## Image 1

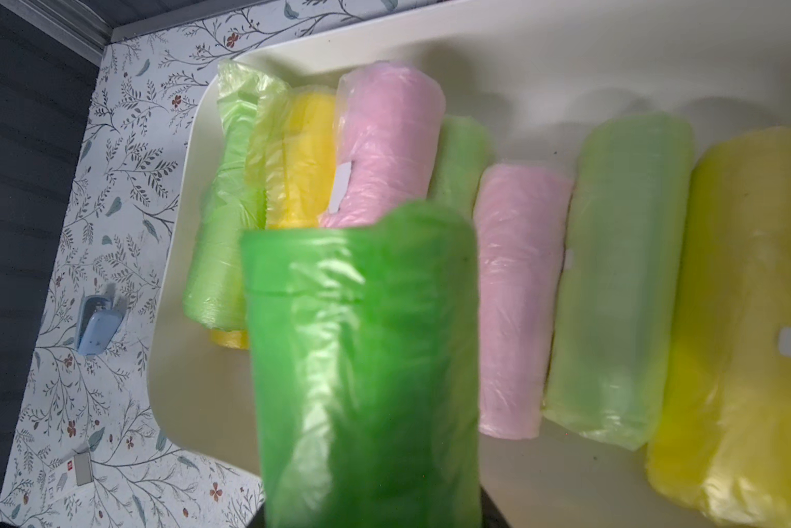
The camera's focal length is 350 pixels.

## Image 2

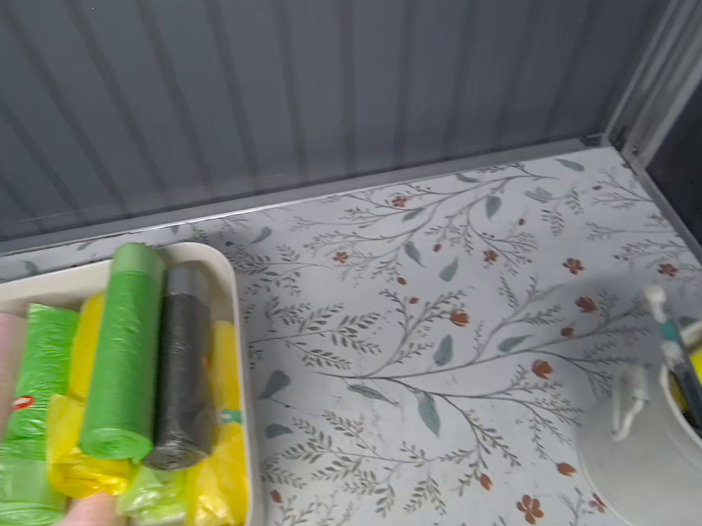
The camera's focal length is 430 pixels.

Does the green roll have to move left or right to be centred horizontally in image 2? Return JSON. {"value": "right"}
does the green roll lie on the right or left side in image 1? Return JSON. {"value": "right"}
